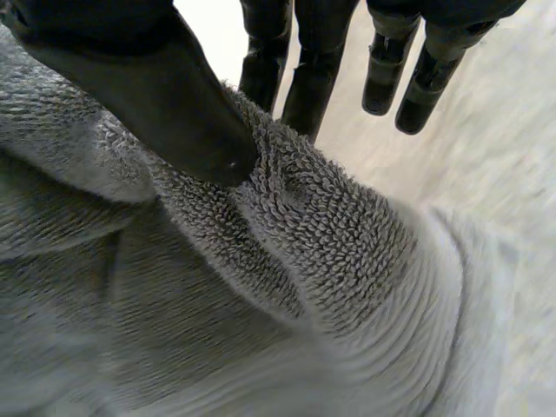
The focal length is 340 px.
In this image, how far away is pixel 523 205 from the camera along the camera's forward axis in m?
0.550

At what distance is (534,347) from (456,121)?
40.1 cm

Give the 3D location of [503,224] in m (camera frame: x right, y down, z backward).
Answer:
(0.375, 0.031, -0.557)

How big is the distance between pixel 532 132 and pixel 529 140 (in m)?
0.015

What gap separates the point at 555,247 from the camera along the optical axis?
512mm

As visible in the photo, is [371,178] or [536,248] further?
[371,178]

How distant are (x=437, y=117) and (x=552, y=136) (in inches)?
7.35

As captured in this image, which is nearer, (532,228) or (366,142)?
(532,228)

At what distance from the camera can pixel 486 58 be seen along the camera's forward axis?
656 mm

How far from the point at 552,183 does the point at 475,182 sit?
10.7cm

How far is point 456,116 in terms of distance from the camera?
652 millimetres

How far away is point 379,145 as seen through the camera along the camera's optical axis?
2.354ft

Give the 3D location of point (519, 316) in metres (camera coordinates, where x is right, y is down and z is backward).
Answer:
(0.368, 0.167, -0.509)

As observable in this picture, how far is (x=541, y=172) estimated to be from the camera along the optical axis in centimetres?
55.0

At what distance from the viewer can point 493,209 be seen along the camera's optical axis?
57.1cm

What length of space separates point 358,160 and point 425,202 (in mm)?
169

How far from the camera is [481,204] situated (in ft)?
1.913

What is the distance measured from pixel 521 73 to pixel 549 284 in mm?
376

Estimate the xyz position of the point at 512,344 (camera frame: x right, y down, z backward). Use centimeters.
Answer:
(35.3, 20.7, -50.5)

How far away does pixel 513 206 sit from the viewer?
1.825ft
